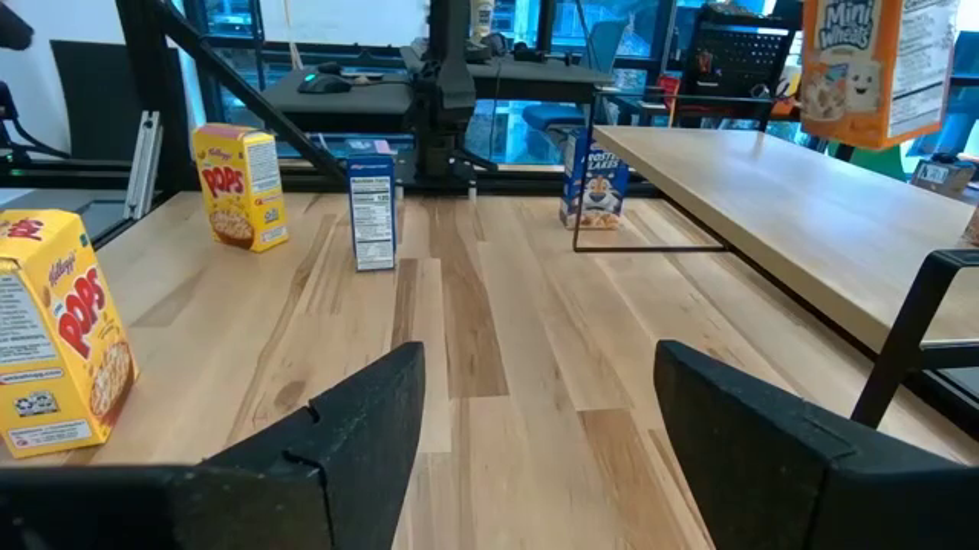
Question: Should the gripper translate right or left in the image frame to decrease separation from the yellow box @ (69, 372)?
[a] right
[b] left
Answer: [b]

Question: Left or right: in which direction does the orange cereal box @ (878, 45) need to move to be horizontally centred, with the camera kept still?
[a] right
[b] left
Answer: [b]

Question: The yellow box @ (69, 372) won't move. To reach it, does the orange cereal box @ (878, 45) go up or down in the image?
[a] up
[b] down
Answer: [b]

